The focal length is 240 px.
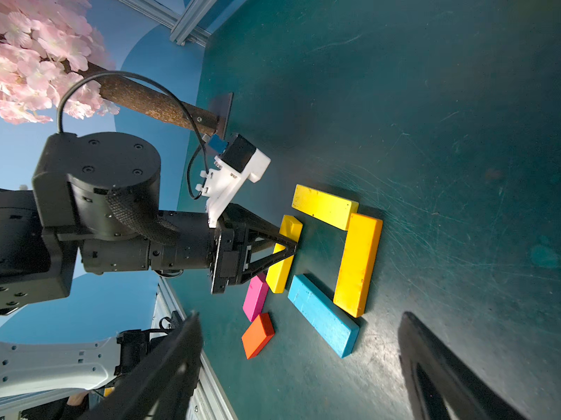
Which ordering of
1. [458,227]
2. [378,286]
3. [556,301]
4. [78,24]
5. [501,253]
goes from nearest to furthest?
[556,301], [501,253], [458,227], [378,286], [78,24]

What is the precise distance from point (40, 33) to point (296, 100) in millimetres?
375

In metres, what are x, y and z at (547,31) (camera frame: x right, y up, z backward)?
(0.177, 0.110, -0.141)

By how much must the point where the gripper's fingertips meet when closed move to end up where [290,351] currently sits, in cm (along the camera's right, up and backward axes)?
(0.7, -11.7, -20.2)

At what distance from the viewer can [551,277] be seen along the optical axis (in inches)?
5.22

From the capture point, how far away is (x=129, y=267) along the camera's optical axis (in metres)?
0.235

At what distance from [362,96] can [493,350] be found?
23.2cm

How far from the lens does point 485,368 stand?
0.502 ft

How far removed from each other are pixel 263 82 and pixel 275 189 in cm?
19.9

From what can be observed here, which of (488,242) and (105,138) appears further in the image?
(105,138)

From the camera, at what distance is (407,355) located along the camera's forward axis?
0.291ft

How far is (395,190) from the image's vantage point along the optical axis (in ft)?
0.696

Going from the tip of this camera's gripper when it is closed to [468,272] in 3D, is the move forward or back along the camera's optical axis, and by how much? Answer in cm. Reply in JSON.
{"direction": "forward", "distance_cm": 6.8}

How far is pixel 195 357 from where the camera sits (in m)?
0.100

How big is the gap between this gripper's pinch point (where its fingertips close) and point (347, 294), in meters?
0.147

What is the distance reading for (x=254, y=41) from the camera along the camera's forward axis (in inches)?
18.58

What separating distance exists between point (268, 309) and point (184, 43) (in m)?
0.773

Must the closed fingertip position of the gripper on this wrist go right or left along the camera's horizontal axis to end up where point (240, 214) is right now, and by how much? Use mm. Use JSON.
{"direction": "left", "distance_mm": 50}

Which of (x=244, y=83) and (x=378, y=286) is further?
(x=244, y=83)

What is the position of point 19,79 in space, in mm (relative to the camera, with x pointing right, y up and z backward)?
(-379, 177, -361)

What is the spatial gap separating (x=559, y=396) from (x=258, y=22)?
0.597 meters

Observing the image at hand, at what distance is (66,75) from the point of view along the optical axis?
0.389 metres

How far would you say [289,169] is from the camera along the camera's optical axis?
13.32 inches

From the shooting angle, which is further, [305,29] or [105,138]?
[305,29]

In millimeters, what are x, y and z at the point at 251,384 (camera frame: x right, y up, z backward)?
(-41, -236, -355)

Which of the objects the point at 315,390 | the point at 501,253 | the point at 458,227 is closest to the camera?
the point at 501,253

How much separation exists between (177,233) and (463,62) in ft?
0.937
